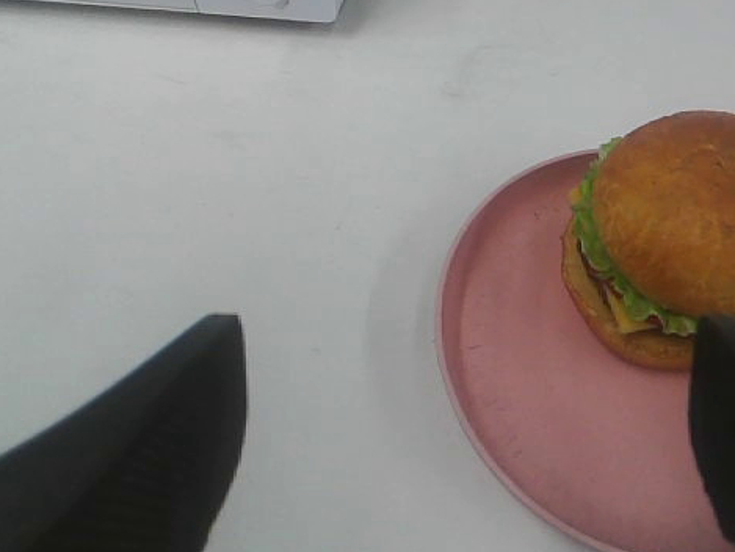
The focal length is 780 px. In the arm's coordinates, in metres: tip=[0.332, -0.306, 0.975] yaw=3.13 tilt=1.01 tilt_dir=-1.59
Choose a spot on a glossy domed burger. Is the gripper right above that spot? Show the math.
Glossy domed burger: pixel (698, 237)
Spot straight below the gripper: below the image
Gap right in the image ≈ 0.097 m
Gap up in the image ≈ 0.118 m
Image right, in the arm's axes = (cos(yaw), sin(yaw)) = (cos(3.13), sin(3.13)) = (-1.000, 0.012)
Image up, in the arm's axes = (-sin(yaw), cos(yaw)) = (-0.012, -1.000)
Move = gap right · image right + gap up · image up = 0.097 · (-1.000, 0.012) + 0.118 · (-0.012, -1.000) = (-0.098, -0.117) m
Goal = tip + move = (0.332, -0.306) + (-0.098, -0.117) = (0.234, -0.423) m
Distance to move = √((-0.098)² + (-0.117)²) = 0.153 m
Lined up (within 0.02 m)? 0.153 ≥ 0.02, so no
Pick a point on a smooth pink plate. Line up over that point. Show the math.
Smooth pink plate: pixel (513, 366)
Spot straight below the gripper: below the image
Gap right in the image ≈ 0.029 m
Gap up in the image ≈ 0.101 m
Image right, in the arm's axes = (cos(yaw), sin(yaw)) = (cos(3.13), sin(3.13)) = (-1.000, 0.012)
Image up, in the arm's axes = (-sin(yaw), cos(yaw)) = (-0.012, -1.000)
Move = gap right · image right + gap up · image up = 0.029 · (-1.000, 0.012) + 0.101 · (-0.012, -1.000) = (-0.030, -0.101) m
Goal = tip + move = (0.332, -0.306) + (-0.030, -0.101) = (0.302, -0.407) m
Distance to move = √((-0.030)² + (-0.101)²) = 0.105 m
Lined up to begin with (within 0.02 m)? 0.105 ≥ 0.02, so no
